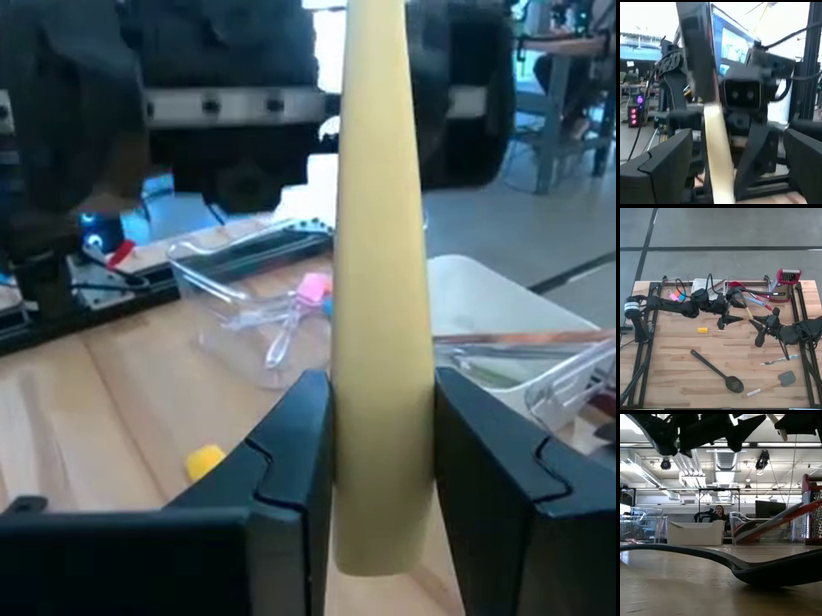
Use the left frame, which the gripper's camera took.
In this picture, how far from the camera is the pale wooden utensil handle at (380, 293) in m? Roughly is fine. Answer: It's about 0.10 m away.
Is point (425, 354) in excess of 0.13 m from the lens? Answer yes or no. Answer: No.
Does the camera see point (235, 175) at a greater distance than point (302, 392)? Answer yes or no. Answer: Yes.
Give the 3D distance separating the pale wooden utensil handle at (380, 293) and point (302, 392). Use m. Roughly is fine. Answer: About 0.02 m.
